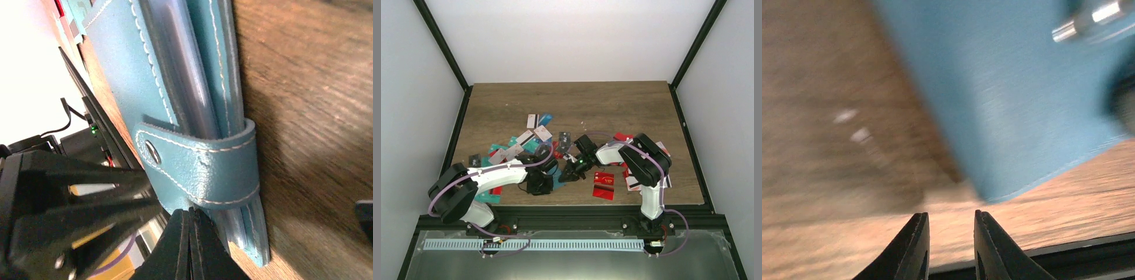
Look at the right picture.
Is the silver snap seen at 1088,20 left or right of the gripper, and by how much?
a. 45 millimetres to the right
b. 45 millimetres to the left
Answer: a
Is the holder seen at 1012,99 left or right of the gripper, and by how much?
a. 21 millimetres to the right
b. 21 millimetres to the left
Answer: a
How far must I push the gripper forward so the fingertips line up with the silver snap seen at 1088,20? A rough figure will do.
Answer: 13 millimetres
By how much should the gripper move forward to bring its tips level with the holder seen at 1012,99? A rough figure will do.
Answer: 8 millimetres
